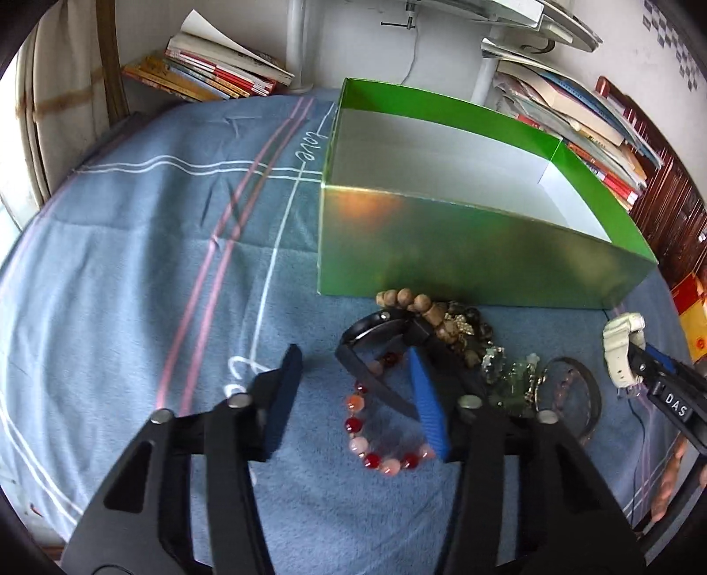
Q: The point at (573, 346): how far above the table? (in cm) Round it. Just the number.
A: 0
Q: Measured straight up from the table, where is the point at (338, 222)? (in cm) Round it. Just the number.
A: 6
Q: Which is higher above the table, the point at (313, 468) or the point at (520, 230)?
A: point at (520, 230)
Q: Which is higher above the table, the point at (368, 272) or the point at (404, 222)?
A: point at (404, 222)
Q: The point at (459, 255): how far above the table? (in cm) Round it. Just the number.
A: 5
